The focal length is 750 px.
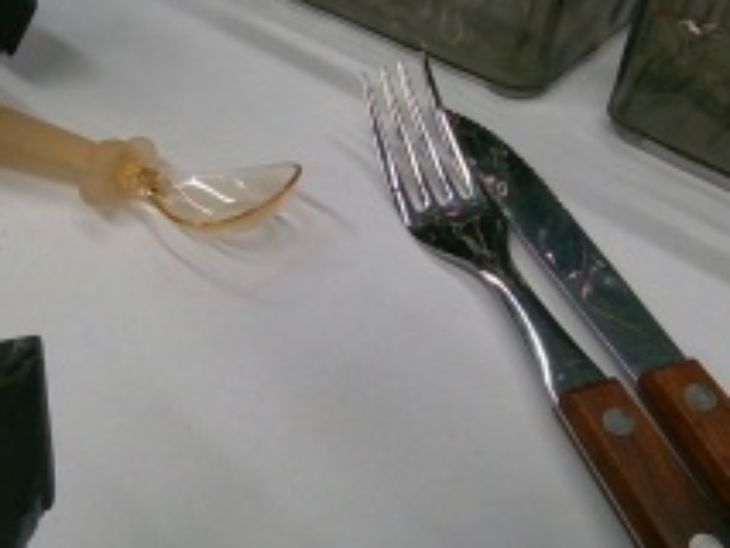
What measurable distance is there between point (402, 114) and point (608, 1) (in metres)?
0.070

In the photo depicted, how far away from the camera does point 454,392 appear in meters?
0.155

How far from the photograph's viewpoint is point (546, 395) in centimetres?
15.4

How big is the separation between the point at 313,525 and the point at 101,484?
43 mm

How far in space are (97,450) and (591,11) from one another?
0.181m

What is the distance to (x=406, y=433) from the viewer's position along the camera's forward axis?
0.148m

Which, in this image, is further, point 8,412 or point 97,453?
point 97,453

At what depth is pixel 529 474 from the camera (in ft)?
0.465

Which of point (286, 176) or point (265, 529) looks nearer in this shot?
point (265, 529)

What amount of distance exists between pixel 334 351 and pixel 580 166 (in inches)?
3.57

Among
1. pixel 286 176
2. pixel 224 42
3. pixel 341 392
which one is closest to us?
pixel 341 392

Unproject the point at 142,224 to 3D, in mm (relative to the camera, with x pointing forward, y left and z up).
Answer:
(192, 58, 13)

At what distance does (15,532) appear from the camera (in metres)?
0.072

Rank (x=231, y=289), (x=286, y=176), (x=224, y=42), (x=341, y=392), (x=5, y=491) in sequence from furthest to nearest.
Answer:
(x=224, y=42) → (x=286, y=176) → (x=231, y=289) → (x=341, y=392) → (x=5, y=491)

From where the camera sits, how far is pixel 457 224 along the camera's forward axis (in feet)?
0.612

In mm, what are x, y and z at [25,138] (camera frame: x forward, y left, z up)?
(198, 92, 36)

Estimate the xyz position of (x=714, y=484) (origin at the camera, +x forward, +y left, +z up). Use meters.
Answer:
(0.134, -0.062, -0.038)

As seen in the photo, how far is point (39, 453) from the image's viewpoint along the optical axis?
76mm

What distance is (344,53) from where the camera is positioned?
0.246 m

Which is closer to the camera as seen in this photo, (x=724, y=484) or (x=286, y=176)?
(x=724, y=484)

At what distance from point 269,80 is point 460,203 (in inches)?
3.27

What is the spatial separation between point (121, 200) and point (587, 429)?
12.8cm

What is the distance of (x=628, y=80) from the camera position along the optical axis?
0.664 ft
